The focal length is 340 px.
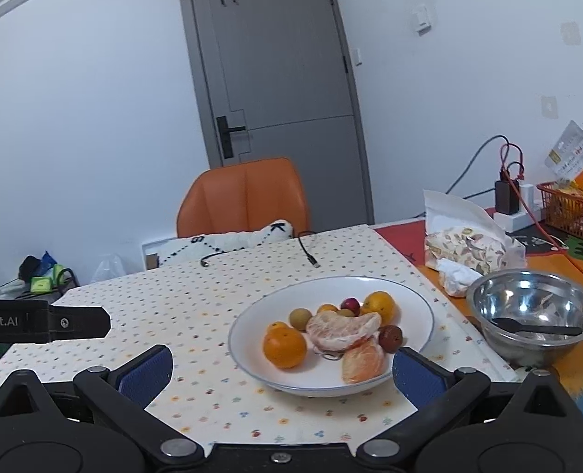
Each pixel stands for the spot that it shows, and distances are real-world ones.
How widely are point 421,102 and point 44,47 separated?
6.986ft

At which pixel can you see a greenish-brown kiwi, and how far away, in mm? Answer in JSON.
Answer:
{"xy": [299, 317], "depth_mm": 383}

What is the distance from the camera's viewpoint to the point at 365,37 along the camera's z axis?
1.52 m

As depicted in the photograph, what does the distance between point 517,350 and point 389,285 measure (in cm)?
17.5

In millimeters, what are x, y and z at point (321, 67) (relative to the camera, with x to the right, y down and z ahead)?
(173, -972, 1814)

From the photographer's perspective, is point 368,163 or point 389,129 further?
point 368,163

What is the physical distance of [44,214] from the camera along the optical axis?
1.74 meters

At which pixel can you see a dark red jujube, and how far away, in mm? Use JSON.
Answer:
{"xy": [389, 338], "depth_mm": 315}

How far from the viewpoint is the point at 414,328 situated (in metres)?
0.33

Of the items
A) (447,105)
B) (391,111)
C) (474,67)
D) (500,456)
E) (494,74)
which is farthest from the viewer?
(391,111)

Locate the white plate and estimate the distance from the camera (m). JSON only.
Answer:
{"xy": [262, 312], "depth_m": 0.397}

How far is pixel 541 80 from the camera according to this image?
2.020 feet

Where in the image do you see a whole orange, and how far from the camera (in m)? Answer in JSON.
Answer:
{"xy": [284, 347], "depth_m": 0.315}

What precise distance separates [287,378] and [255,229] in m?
0.90

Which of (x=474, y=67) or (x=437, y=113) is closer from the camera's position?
(x=474, y=67)

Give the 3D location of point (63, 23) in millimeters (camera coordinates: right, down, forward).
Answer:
(-1361, -1350, 1461)

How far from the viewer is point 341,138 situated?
194.0 centimetres

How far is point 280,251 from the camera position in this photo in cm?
69.3

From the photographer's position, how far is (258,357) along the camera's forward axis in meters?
0.34

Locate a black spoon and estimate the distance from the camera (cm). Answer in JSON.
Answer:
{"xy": [538, 328], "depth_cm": 28.0}

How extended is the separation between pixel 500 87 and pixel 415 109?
53.0 cm

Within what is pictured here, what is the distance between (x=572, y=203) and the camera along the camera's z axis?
0.50m
